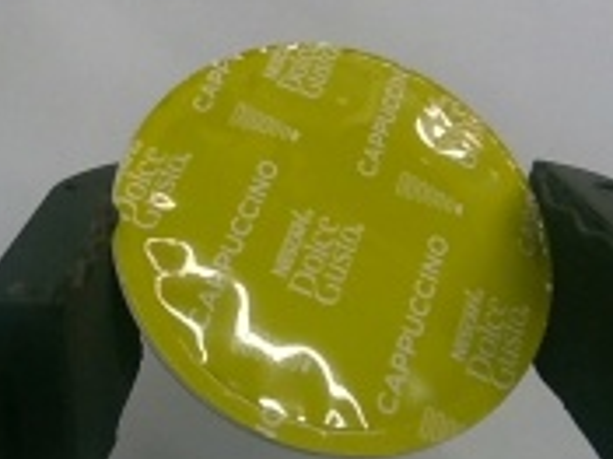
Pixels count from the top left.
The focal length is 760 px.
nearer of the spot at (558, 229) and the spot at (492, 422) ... spot at (558, 229)
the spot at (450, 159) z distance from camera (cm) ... 9.5
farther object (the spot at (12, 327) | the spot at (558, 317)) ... spot at (558, 317)
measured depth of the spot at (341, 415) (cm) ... 8.1
